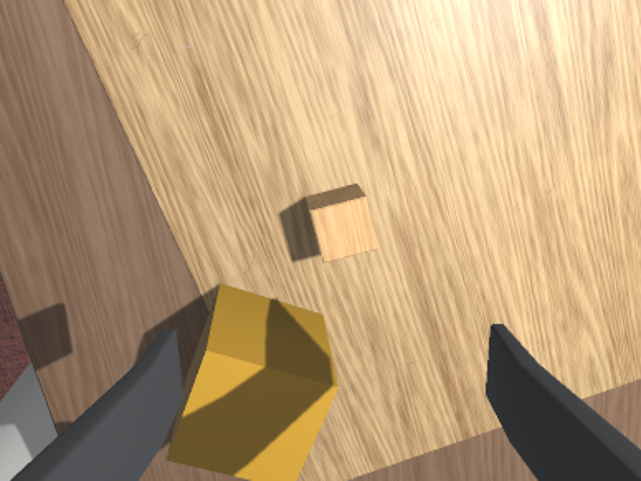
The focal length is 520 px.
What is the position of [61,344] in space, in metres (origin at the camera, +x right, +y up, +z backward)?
(-0.129, -0.052, -0.259)

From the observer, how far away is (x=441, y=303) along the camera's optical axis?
0.888ft

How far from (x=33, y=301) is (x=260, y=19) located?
171mm

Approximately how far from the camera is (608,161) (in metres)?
0.252

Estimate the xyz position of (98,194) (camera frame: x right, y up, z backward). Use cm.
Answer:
(-10.2, 2.1, -23.5)

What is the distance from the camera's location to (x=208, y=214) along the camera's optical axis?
0.242 meters

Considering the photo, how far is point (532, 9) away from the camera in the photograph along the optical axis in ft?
0.736

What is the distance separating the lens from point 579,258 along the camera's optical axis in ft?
0.884

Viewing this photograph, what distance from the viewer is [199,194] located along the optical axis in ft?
0.782

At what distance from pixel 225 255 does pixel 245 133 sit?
0.197 ft

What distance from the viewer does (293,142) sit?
23.4cm

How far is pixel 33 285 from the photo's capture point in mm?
247

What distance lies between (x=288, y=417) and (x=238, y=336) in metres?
0.038

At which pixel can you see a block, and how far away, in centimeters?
(342,222), 22.3 centimeters

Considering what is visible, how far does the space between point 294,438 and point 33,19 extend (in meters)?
0.203
